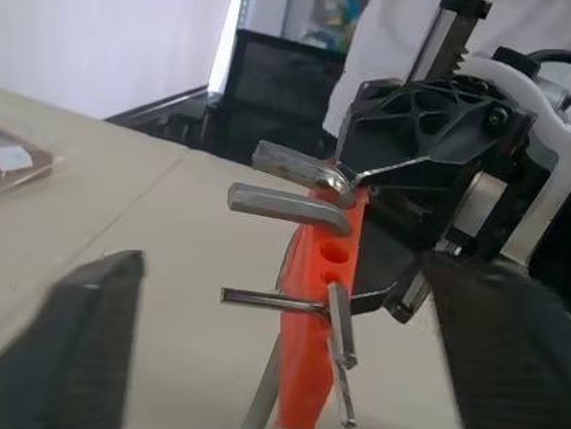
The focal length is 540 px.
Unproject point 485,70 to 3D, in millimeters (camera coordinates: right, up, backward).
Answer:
(64, 46, -179)

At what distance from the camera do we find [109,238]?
1.620 feet

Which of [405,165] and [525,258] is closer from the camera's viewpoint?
[405,165]

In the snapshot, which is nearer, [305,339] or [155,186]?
[305,339]

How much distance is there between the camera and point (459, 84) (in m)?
0.163

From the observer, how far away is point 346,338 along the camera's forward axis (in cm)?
9.7

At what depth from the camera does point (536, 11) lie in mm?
787

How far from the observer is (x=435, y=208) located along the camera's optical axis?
0.167 meters

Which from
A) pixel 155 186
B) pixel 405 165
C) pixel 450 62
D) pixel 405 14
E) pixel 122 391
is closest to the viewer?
pixel 122 391

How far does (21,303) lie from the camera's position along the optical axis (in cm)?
38.2

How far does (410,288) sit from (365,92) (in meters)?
0.063

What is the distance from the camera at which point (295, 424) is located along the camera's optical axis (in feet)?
0.343

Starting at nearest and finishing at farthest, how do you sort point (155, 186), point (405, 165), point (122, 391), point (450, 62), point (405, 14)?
point (122, 391) < point (405, 165) < point (450, 62) < point (155, 186) < point (405, 14)

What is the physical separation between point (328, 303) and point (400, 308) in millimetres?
83

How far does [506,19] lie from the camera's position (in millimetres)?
795

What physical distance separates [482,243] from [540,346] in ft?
0.348

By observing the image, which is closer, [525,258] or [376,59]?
[525,258]

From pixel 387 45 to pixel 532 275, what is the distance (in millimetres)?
737

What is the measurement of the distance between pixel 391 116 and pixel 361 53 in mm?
786

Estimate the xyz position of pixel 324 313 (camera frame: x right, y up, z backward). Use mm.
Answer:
(7, -19, -101)

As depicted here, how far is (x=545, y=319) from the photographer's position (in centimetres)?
7.5

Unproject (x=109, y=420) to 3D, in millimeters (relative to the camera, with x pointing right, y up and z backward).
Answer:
(-26, -30, -76)

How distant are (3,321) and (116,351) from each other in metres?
0.332
